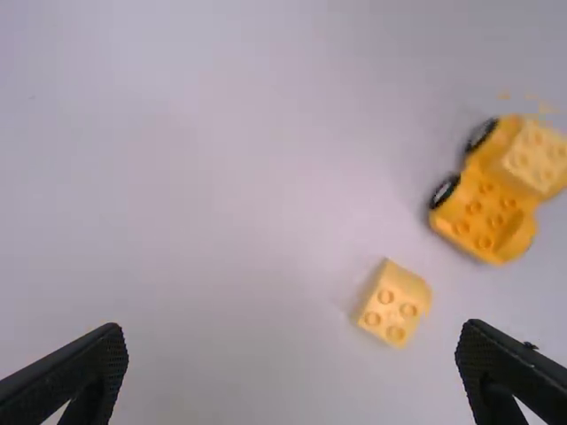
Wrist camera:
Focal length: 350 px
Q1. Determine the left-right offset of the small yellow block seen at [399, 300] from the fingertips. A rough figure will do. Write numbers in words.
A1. right six centimetres

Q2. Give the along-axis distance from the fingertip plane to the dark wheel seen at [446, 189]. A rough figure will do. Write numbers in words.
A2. thirteen centimetres

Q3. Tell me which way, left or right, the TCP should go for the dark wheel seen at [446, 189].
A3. right

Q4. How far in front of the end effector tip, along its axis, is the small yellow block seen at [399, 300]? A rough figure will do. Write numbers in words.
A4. nine centimetres

